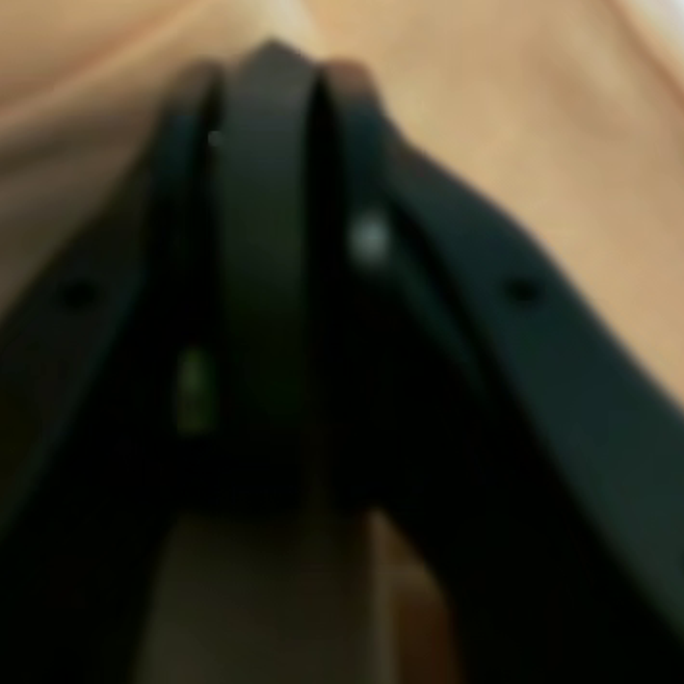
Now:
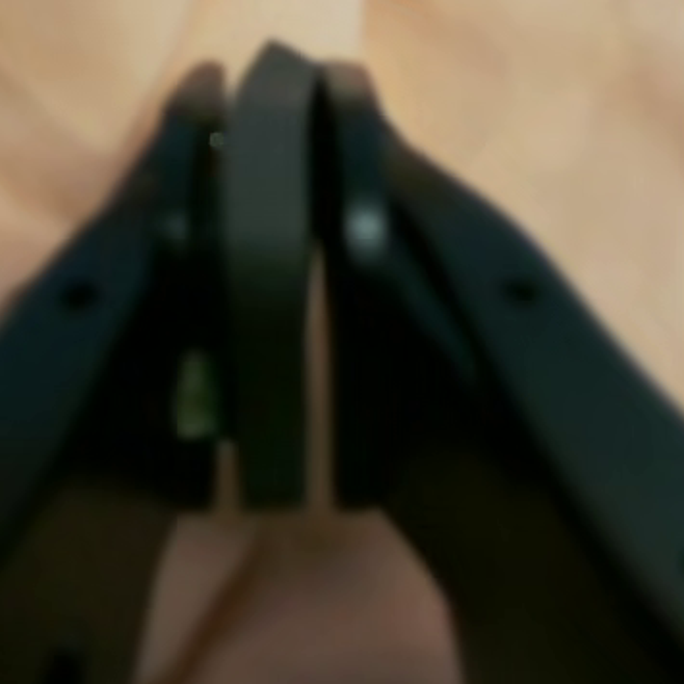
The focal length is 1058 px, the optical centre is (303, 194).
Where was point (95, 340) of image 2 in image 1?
on the gripper
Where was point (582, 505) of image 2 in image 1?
on the gripper
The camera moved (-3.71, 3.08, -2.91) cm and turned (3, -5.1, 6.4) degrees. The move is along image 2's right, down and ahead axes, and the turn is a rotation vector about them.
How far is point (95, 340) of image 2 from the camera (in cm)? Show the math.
Match in image 1: it moves with the camera, so can't triangulate
Estimated depth ≈ 7.8 cm
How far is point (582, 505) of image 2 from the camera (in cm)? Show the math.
Match in image 1: it moves with the camera, so can't triangulate
Estimated depth ≈ 6.2 cm
